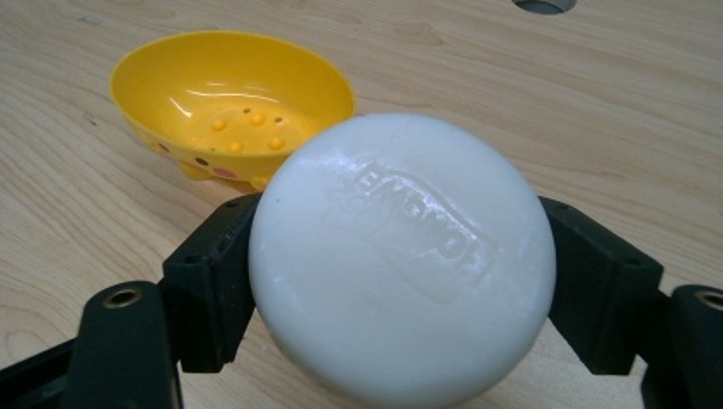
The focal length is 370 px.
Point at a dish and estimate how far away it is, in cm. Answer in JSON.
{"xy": [231, 106], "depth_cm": 20.6}
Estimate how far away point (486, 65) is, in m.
0.25
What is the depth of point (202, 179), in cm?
21.3
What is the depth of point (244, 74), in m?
0.20
